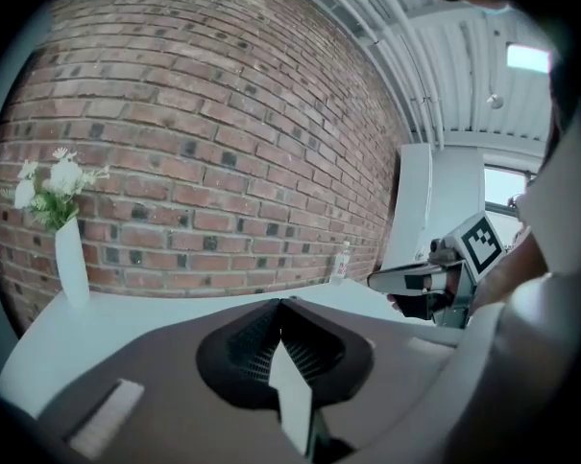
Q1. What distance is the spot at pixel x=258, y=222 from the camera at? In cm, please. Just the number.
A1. 44.3

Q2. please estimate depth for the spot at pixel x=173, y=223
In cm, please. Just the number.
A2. 29.5

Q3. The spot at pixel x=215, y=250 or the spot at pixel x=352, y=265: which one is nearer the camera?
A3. spot at pixel x=215, y=250

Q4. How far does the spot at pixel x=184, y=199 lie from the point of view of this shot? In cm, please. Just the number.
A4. 30.2

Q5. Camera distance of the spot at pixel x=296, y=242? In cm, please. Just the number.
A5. 55.5

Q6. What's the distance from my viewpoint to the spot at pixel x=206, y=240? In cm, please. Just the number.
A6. 35.6

